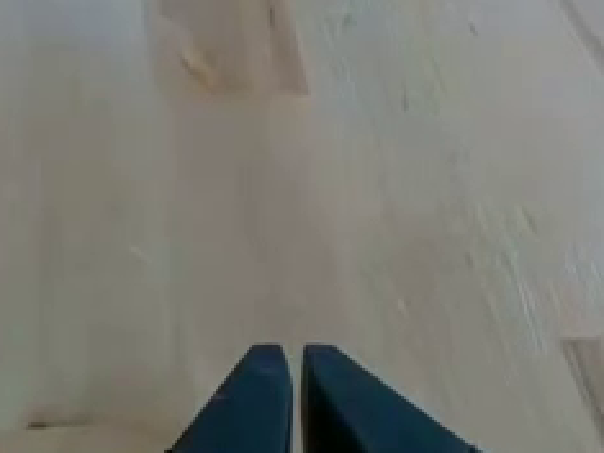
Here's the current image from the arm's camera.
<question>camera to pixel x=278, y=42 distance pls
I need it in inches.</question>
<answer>About 9.6 inches from the camera.</answer>
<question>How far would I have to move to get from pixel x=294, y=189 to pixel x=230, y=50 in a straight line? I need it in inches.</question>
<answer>Roughly 2.1 inches.</answer>
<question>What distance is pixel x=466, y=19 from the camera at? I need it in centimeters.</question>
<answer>It's about 27.2 centimeters away.</answer>
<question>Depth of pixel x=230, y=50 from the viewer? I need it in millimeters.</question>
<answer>It's about 239 millimeters away.</answer>
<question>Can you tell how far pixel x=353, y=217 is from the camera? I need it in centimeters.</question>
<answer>Pixel x=353, y=217 sits about 21.1 centimeters away.</answer>
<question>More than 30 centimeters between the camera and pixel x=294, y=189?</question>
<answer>No.</answer>
